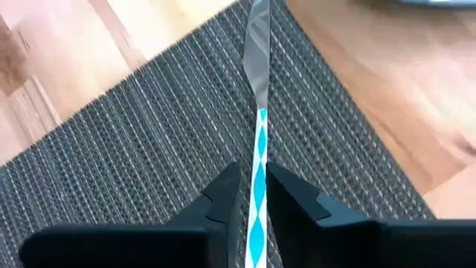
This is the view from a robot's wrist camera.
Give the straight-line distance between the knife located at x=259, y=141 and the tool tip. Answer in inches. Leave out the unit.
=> 2.5
